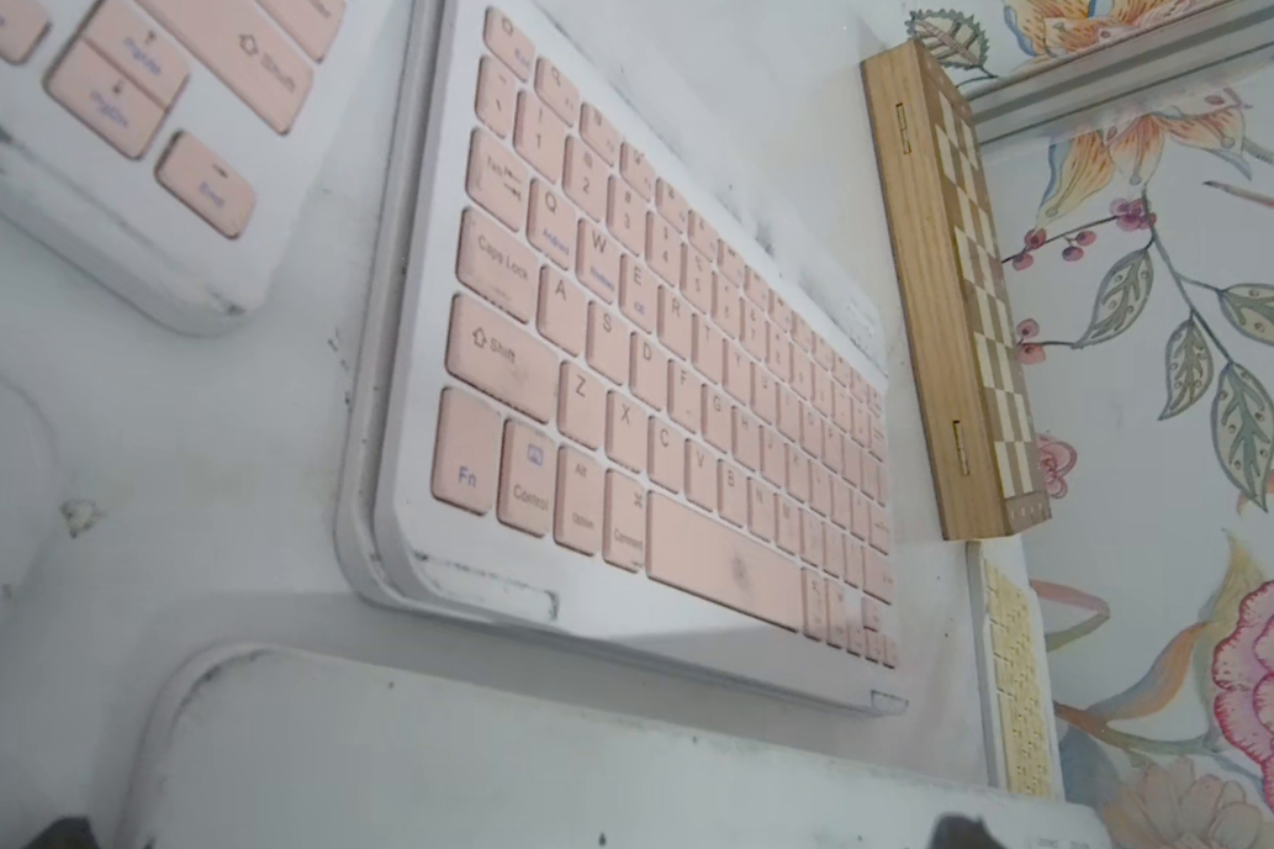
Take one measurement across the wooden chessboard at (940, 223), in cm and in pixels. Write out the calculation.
True size: about 23.7 cm
Opposite edges: (907, 44), (999, 534)
Size in the image = sqrt((999 - 907)^2 + (534 - 44)^2) = 499 px
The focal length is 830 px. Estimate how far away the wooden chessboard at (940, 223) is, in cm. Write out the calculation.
Depth = focal length * true size / size in the image = 830 * 23.7 / 499 = 39.4 cm
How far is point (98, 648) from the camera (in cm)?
10.1
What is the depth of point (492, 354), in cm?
15.2
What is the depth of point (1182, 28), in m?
0.575
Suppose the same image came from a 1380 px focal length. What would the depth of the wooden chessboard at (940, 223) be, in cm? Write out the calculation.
Depth = focal length * true size / size in the image = 1380 * 23.7 / 499 = 65.5 cm
